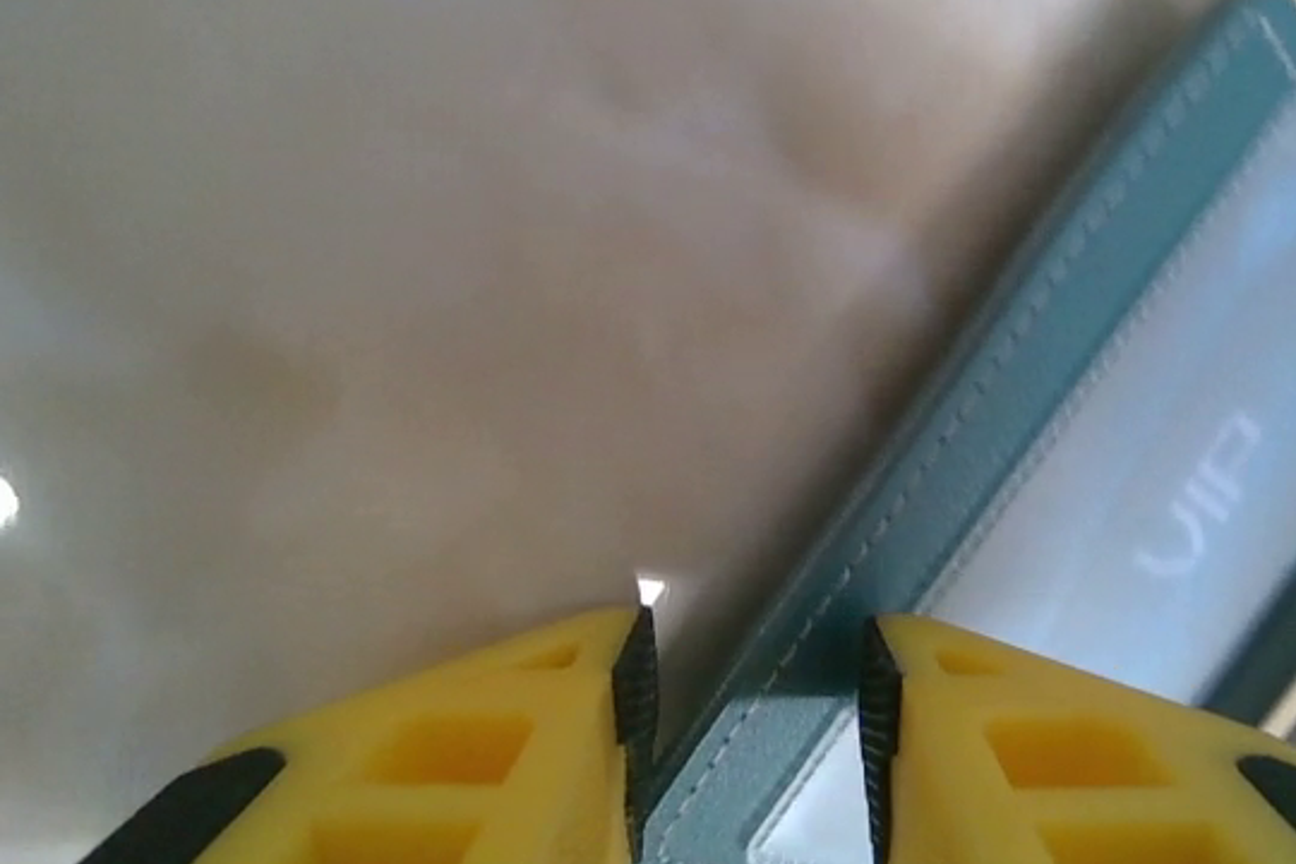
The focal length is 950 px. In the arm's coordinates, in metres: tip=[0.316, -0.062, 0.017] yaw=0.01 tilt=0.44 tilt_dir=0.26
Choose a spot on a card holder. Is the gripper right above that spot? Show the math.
Card holder: pixel (1191, 363)
Going straight down, the gripper lands at: (760, 657)
Gap right in the image ~ 0.049 m
Gap up in the image ~ 0.026 m
Image right, in the arm's axes = (cos(yaw), sin(yaw)) = (cos(0.01), sin(0.01)) = (1.000, 0.010)
Image up, in the arm's axes = (-sin(yaw), cos(yaw)) = (-0.010, 1.000)
Move = gap right * image right + gap up * image up = 0.049 * (1.000, 0.010) + 0.026 * (-0.010, 1.000) = (0.049, 0.026) m
Target = tip + move = (0.316, -0.062) + (0.049, 0.026) = (0.365, -0.036) m
Distance to move = sqrt(0.049**2 + 0.026**2) = 0.055 m
Lined up (within 0.02 m)? 0.055 >= 0.02, so no
